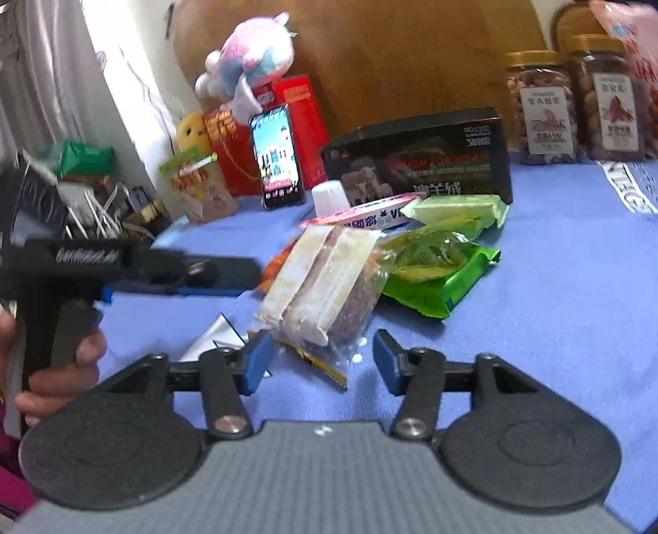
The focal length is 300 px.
If you measured from the camera, how much farther would the spot at (168, 135) be than the spot at (124, 261)? Give it in cm.
=> 64.2
is the camera less than 40 centimeters away from the spot at (503, 180)
=> yes
Compare the depth of the spot at (543, 136) and the spot at (97, 348); which is closer to the camera?
=> spot at (97, 348)
I need to know: is the spot at (262, 112) nearer the camera than the spot at (233, 423) is?
=> no
Taking depth into account, what's the distance between the spot at (503, 180) and the spot at (168, 135)? Give it in cm.
=> 85.1
